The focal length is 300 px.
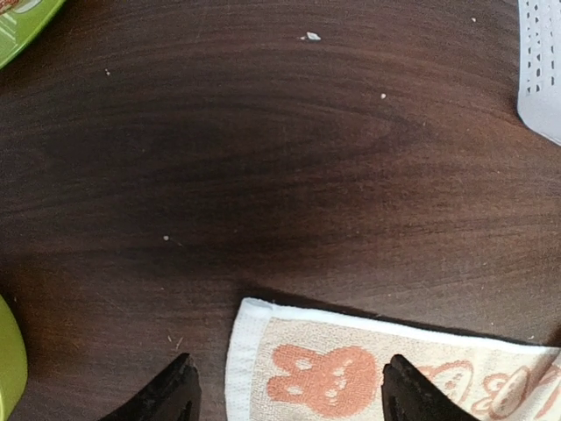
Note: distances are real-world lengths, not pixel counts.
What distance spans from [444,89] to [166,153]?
0.566 ft

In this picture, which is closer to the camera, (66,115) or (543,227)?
(66,115)

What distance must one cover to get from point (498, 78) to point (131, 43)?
25.5 cm

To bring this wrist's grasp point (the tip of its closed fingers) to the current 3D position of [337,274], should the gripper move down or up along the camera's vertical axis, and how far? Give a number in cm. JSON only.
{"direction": "up", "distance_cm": 2.3}

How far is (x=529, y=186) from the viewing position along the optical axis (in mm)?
162

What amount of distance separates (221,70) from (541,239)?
24.6cm

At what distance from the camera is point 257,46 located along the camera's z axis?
0.151 m

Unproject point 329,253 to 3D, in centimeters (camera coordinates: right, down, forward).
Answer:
(2.1, 1.8, 15.2)

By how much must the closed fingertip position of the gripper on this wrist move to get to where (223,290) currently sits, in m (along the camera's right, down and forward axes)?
(-0.035, -0.016, 0.055)

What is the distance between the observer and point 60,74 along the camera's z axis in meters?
0.142

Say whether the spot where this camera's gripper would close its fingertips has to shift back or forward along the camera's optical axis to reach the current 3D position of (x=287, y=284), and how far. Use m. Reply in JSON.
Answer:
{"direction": "forward", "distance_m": 0.057}

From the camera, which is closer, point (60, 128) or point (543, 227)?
point (60, 128)

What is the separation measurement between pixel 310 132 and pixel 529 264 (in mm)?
181

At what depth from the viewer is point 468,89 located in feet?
0.525

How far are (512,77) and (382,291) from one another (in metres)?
0.192

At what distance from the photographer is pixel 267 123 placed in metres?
0.151

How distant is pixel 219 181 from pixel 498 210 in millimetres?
174

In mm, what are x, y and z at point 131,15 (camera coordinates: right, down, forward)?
(-104, -136, 146)

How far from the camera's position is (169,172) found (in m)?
0.147

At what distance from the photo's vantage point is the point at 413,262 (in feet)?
0.508

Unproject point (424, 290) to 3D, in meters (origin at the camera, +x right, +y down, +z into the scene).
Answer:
(0.079, 0.042, 0.155)

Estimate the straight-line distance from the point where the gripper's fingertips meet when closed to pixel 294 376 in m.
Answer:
0.065

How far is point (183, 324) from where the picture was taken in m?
0.146

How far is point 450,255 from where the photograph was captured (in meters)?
0.157
